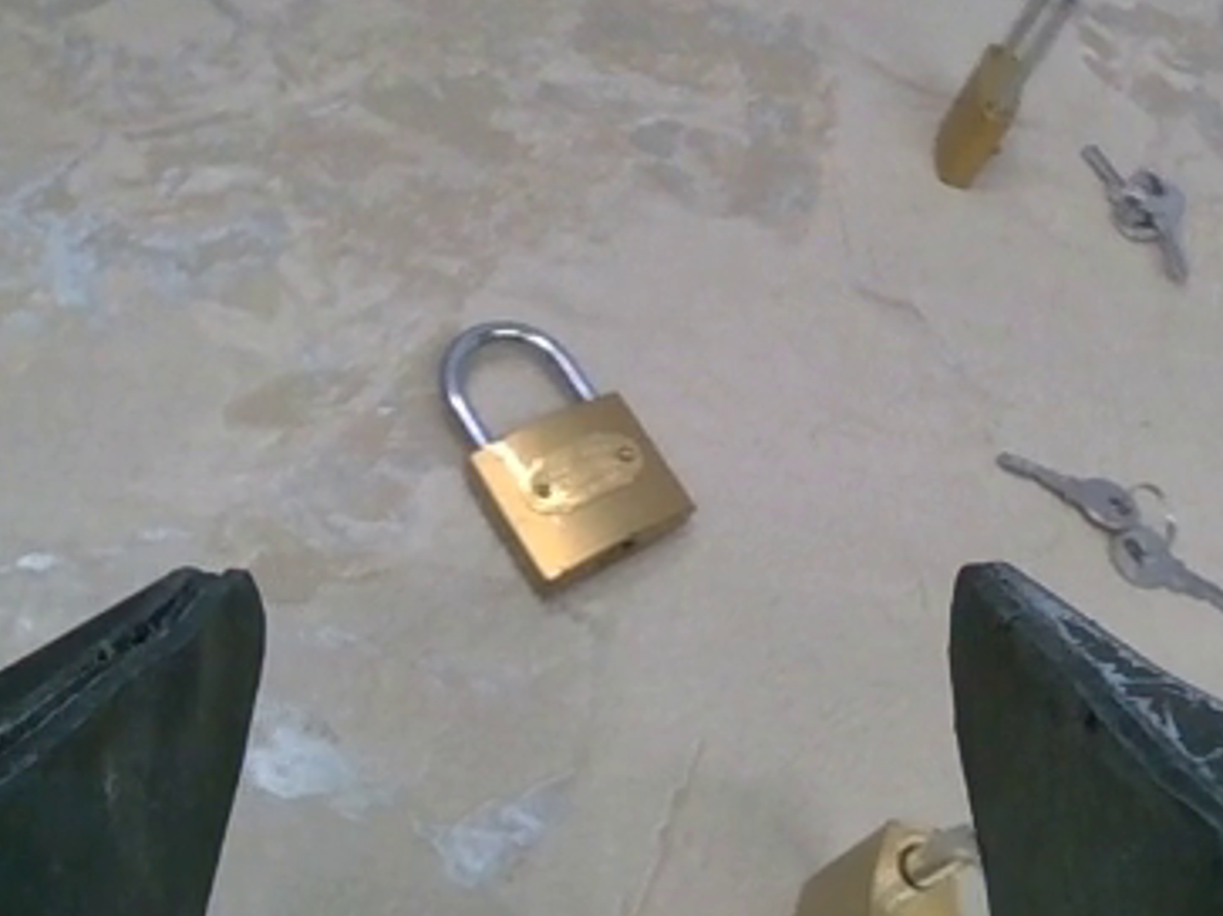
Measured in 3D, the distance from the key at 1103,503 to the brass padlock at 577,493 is 12.9 centimetres.
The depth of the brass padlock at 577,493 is 29.1 centimetres.
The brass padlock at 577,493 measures 3.6 centimetres across.
